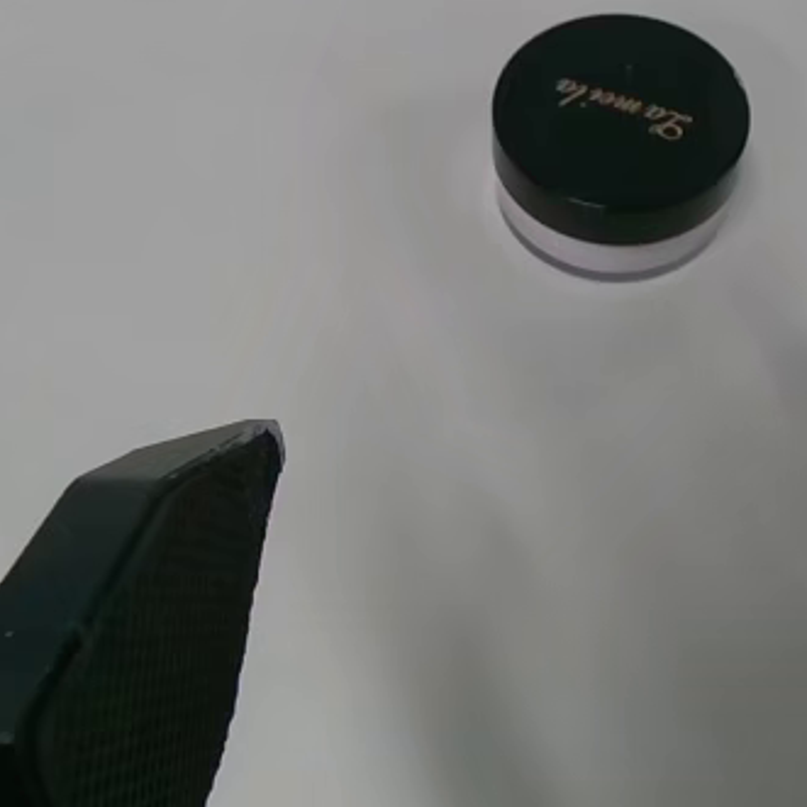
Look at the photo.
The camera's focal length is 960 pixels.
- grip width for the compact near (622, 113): 5 cm
